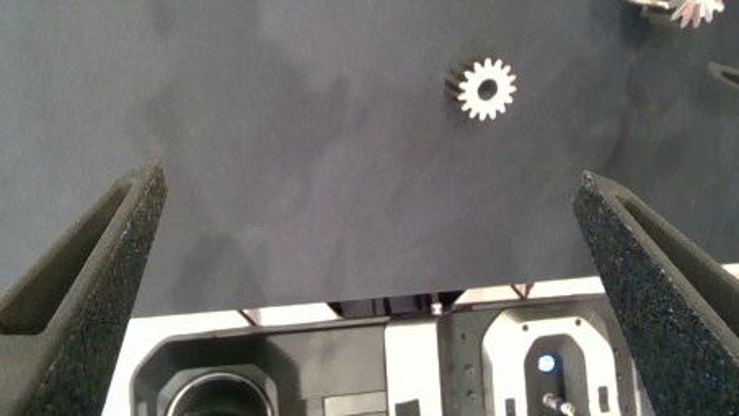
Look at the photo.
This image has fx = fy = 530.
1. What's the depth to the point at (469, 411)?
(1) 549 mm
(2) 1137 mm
(1) 549 mm
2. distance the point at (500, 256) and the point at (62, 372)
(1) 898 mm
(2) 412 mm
(2) 412 mm
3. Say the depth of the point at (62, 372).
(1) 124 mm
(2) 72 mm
(2) 72 mm
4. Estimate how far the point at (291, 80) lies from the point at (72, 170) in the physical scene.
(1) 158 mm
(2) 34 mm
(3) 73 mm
(1) 158 mm
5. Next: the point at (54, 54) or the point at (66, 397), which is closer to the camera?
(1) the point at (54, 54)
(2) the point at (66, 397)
(2) the point at (66, 397)
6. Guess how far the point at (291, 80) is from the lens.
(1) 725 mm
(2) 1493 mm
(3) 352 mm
(3) 352 mm
